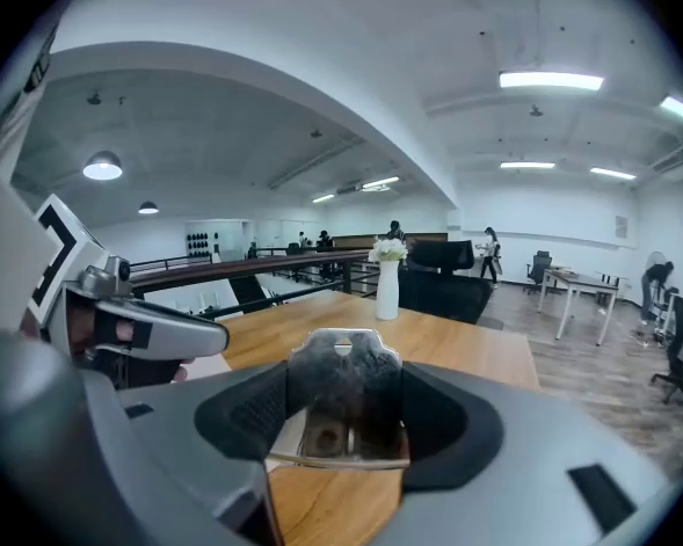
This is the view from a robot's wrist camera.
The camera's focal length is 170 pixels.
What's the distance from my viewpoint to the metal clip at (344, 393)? 0.08 metres
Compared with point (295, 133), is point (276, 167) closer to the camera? no
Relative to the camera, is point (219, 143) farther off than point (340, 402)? yes
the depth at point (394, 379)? 0.08 metres
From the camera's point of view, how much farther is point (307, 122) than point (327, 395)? 2.74 metres
